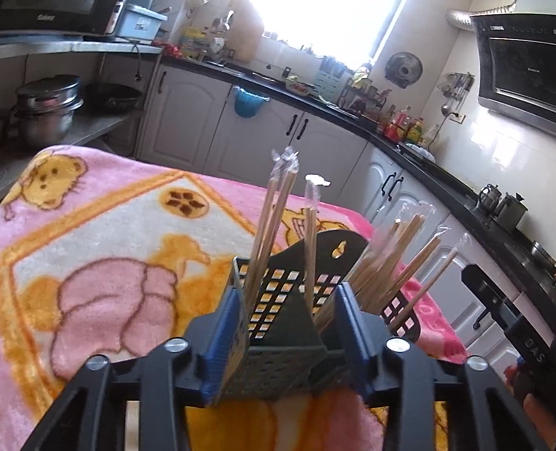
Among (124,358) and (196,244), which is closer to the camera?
(124,358)

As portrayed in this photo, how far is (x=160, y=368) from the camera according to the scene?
64 mm

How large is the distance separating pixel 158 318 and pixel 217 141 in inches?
52.41

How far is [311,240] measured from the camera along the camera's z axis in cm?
19.2

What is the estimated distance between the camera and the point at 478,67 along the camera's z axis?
1.303m

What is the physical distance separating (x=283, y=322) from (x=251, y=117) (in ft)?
4.364

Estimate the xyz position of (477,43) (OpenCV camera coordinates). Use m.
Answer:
(1.174, -1.090, 1.025)

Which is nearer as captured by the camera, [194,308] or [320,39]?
[194,308]

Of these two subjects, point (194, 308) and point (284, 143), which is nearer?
point (194, 308)

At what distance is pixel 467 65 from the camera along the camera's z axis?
1.420 m

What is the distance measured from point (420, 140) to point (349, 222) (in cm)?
139.7

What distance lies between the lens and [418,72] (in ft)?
5.515

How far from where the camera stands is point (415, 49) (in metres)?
1.617

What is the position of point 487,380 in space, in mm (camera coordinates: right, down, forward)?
(61, 45, 53)

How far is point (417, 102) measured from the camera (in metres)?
1.814

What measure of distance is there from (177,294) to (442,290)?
2.529 ft

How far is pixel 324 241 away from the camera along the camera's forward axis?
0.721ft
